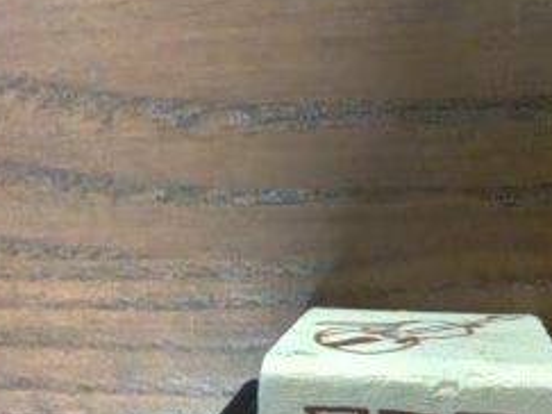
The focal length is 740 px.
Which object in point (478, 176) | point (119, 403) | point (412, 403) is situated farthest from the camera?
point (119, 403)

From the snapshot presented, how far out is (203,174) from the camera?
11.3 centimetres

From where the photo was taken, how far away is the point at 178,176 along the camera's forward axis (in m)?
0.114

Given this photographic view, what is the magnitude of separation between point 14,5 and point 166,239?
45 mm

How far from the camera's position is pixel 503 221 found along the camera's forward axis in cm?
9.8

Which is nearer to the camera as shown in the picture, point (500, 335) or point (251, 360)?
point (500, 335)

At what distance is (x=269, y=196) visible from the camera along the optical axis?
109 mm

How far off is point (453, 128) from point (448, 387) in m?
0.038

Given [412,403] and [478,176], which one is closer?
[412,403]

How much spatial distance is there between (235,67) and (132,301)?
39 millimetres

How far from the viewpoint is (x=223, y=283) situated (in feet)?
0.368

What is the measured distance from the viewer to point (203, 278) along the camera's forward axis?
0.372 feet

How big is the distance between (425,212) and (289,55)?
0.030 m

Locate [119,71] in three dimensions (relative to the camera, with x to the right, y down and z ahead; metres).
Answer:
(-0.023, -0.021, 0.117)

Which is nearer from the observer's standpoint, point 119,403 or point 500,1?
point 500,1

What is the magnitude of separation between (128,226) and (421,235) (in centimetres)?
4.5

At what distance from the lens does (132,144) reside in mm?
117

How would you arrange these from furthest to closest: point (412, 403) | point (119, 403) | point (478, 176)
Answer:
1. point (119, 403)
2. point (478, 176)
3. point (412, 403)

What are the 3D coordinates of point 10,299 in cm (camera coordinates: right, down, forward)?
(-4.1, 1.4, 12.5)

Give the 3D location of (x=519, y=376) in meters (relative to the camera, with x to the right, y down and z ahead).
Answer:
(0.026, 0.018, 0.077)

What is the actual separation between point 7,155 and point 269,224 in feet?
0.146

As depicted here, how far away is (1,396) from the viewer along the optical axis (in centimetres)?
12.6

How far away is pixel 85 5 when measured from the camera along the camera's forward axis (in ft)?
0.388
